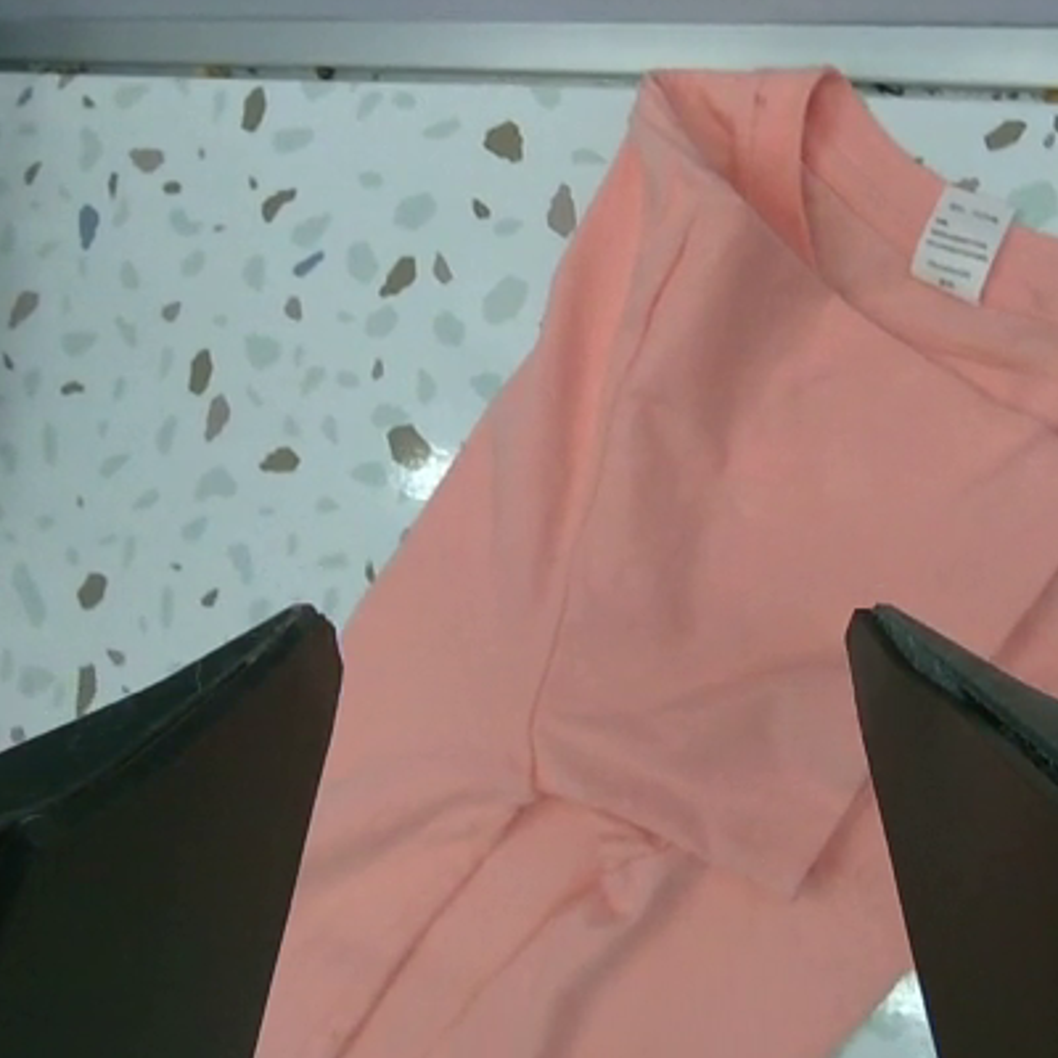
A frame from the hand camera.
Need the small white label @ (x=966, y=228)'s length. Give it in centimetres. That's around 3.5 centimetres.
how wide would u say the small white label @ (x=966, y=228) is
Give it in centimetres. About 2.4 centimetres.
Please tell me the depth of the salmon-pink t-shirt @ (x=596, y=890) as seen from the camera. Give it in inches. The depth is 14.9 inches.
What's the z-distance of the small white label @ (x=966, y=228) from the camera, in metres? Roughly 0.350 metres.
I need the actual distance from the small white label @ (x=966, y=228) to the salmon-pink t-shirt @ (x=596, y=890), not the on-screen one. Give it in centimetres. About 26.6 centimetres.
